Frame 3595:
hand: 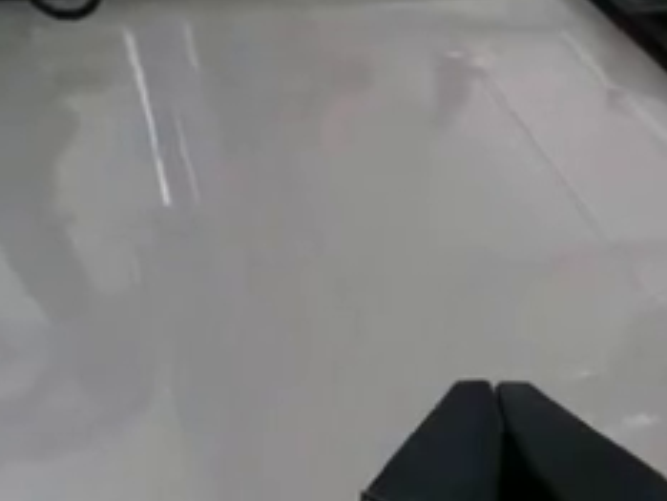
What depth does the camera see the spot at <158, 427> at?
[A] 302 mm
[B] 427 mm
[A] 302 mm
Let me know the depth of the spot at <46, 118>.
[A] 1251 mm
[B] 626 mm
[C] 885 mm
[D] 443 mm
[D] 443 mm
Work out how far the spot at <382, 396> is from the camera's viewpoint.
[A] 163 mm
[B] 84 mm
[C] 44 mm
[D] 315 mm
[D] 315 mm
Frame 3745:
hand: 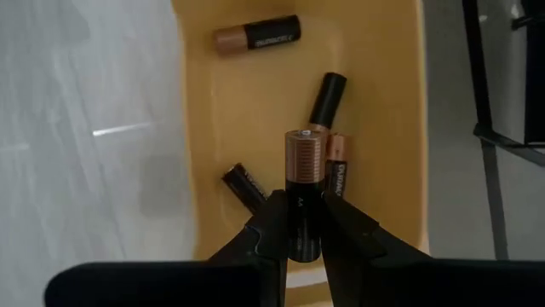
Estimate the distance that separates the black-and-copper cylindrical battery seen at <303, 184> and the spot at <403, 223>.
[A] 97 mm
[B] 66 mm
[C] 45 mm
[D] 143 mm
[B] 66 mm
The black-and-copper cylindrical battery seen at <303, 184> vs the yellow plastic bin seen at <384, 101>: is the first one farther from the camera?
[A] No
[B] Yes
[A] No
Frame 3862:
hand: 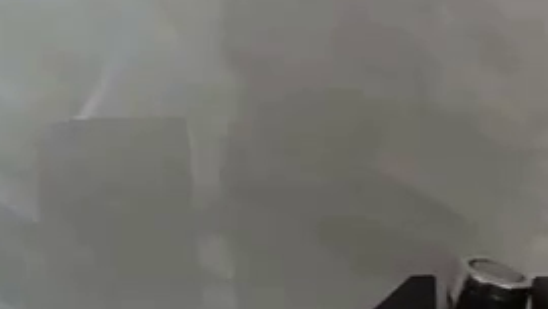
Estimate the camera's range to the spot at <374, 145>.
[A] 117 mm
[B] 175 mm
[A] 117 mm
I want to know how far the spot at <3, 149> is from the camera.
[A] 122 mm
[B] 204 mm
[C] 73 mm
[A] 122 mm
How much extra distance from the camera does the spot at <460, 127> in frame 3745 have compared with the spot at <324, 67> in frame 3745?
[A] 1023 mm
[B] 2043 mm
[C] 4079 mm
[A] 1023 mm
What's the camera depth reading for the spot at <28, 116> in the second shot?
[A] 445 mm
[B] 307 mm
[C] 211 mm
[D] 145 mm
[D] 145 mm
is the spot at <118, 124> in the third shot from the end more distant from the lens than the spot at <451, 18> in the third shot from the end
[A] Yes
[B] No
[B] No
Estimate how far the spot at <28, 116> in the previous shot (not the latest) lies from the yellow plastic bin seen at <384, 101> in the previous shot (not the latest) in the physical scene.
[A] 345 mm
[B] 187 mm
[B] 187 mm
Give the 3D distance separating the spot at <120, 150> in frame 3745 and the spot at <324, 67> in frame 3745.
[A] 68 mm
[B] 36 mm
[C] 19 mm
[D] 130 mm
[D] 130 mm
